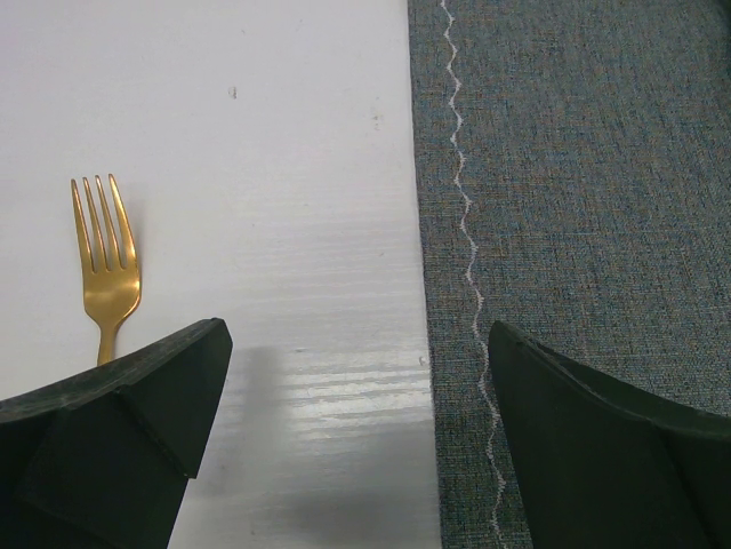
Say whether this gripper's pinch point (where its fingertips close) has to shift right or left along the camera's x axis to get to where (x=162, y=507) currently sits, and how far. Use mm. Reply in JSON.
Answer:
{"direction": "left", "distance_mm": 45}

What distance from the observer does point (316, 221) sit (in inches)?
8.12

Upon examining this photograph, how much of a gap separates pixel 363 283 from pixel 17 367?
0.152 m

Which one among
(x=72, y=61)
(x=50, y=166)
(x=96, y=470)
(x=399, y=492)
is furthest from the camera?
(x=72, y=61)

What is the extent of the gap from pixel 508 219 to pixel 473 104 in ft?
0.213

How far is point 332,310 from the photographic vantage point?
192mm

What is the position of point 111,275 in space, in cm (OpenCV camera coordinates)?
(-11.5, -0.2, 19.7)

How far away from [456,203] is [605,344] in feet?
0.286

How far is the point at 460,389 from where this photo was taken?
0.178 m

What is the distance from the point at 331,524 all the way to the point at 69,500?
111mm

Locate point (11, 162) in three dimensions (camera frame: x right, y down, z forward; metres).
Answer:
(-0.182, -0.059, 0.225)

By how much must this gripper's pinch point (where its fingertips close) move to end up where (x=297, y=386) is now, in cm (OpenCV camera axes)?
(-2.5, 2.7, 3.2)

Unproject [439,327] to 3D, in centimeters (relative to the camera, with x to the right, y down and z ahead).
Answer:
(2.9, 2.0, 18.7)

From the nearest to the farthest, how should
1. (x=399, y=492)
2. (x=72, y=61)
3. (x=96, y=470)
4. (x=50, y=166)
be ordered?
(x=96, y=470) → (x=399, y=492) → (x=50, y=166) → (x=72, y=61)

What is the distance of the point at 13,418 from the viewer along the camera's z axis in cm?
6.6

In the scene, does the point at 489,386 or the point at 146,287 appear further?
the point at 146,287

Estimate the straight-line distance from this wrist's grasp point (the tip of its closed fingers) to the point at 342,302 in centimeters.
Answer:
4.4

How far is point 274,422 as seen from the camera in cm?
17.7

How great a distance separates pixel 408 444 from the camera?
173 mm

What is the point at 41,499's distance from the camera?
68 mm

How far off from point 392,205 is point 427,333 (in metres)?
0.062

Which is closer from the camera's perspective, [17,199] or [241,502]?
[241,502]

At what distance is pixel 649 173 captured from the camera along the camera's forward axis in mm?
206

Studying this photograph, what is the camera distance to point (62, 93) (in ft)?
0.784

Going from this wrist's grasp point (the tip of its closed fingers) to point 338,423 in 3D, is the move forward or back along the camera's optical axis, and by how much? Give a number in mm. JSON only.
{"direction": "forward", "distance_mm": 27}

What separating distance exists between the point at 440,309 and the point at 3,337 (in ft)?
0.625

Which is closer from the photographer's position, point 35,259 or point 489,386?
point 489,386
